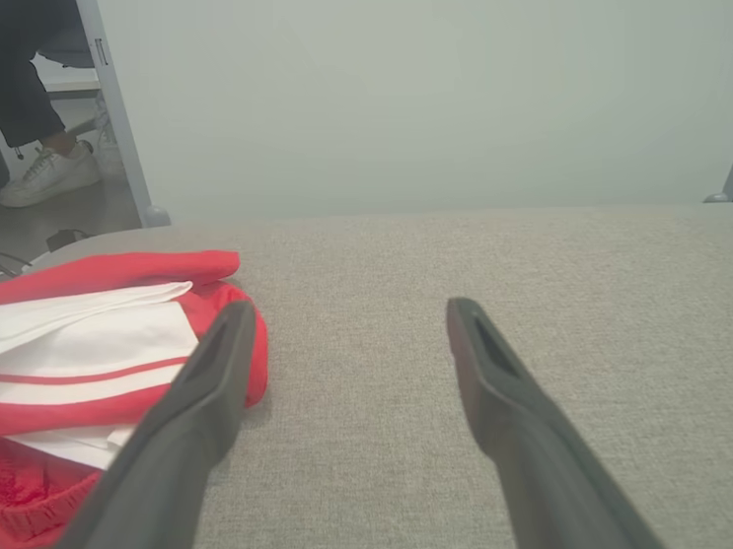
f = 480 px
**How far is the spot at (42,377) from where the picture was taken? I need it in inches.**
8.4 inches

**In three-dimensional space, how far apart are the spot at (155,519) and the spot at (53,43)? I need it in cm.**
168.7 centimetres

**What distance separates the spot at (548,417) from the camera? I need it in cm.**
7.3 centimetres

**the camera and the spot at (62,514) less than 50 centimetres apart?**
yes

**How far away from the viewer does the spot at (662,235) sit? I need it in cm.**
43.2 centimetres

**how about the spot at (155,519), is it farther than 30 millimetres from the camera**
yes

